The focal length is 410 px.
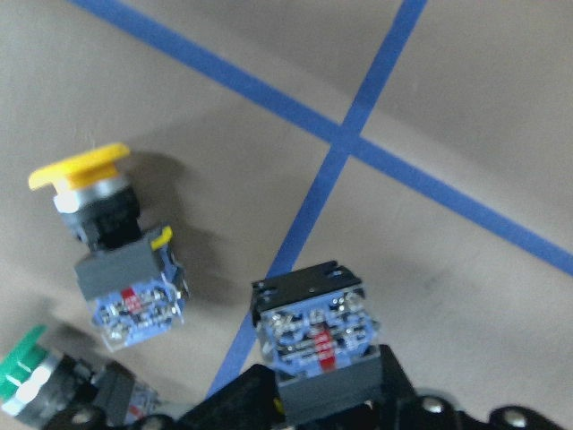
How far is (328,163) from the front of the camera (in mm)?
197

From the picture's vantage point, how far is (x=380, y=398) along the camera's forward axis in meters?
0.12

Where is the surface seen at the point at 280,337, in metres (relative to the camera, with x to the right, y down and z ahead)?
(-0.003, 0.037, 0.124)

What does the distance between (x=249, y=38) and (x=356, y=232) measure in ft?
0.34

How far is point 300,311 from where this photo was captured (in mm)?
125

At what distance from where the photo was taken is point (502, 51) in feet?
0.65

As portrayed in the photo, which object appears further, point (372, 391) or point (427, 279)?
point (427, 279)

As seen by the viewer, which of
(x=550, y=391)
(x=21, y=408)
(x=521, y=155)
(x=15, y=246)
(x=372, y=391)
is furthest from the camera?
(x=550, y=391)

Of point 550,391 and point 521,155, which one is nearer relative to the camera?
point 521,155

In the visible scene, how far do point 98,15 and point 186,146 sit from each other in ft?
0.21

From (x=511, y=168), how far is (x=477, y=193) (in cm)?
2.1

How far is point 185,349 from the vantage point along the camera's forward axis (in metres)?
0.20

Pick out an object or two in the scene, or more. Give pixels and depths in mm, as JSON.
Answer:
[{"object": "yellow button", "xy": [94, 210], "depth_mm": 160}]

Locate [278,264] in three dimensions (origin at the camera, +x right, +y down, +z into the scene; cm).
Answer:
(-0.6, 2.5, 20.2)

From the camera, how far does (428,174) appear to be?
0.20m

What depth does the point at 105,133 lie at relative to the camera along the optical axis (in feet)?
0.60

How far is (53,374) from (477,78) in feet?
0.75

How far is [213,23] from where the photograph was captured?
182 millimetres
